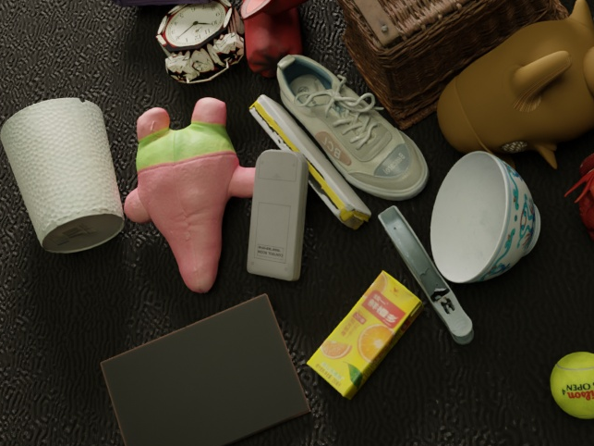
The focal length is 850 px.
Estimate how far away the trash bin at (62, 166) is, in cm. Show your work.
Edge pixels: (42, 100), (92, 248)
Actual size parallel to the image plane ≈ 19.9 cm
Apparent size = √((92 − 42)² + (248 − 100)²) = 156 px
Depth = focal length × actual size ÷ apparent size = 850 × 19.9 ÷ 156 = 108.4 cm
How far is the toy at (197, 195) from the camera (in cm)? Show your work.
Edge pixels: (221, 100), (191, 290)
Actual size parallel to the image plane ≈ 23.8 cm
Apparent size = √((221 − 191)² + (290 − 100)²) = 192 px
Depth = focal length × actual size ÷ apparent size = 850 × 23.8 ÷ 192 = 105.4 cm
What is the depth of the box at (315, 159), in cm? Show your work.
Edge pixels: (257, 97), (362, 225)
Actual size parallel to the image plane ≈ 20.2 cm
Apparent size = √((362 − 257)² + (225 − 97)²) = 166 px
Depth = focal length × actual size ÷ apparent size = 850 × 20.2 ÷ 166 = 103.4 cm
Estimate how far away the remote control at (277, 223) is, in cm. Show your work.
Edge pixels: (283, 151), (272, 278)
Actual size parallel to the image plane ≈ 15.1 cm
Apparent size = √((283 − 272)² + (278 − 151)²) = 127 px
Depth = focal length × actual size ÷ apparent size = 850 × 15.1 ÷ 127 = 101.1 cm
